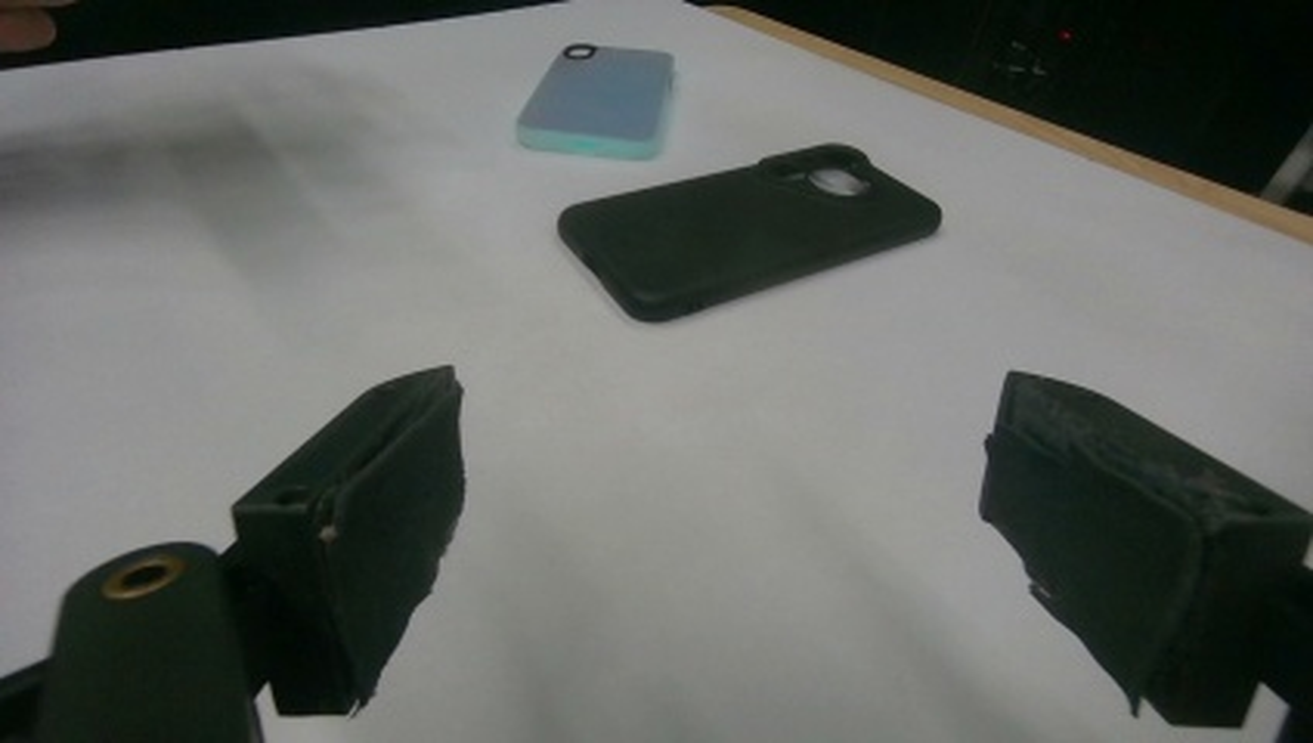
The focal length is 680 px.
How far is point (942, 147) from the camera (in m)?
0.383
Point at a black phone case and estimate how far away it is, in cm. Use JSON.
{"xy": [747, 230], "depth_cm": 28.1}
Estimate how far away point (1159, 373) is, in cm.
24.3
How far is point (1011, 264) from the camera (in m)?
0.293
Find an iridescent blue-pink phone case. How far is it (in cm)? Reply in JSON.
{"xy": [599, 100], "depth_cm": 37.6}
